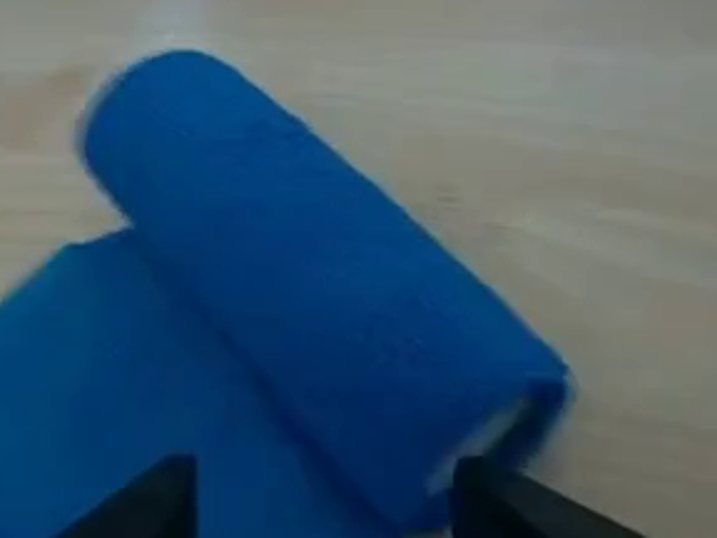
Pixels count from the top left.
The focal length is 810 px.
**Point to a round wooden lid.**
I'd need a view that shows the round wooden lid, and this one doesn't.

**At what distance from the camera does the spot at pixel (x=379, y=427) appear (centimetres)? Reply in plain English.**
Looking through the camera, the spot at pixel (x=379, y=427) is about 12.2 cm away.

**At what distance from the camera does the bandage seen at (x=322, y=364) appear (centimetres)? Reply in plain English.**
The depth of the bandage seen at (x=322, y=364) is 12.6 cm.

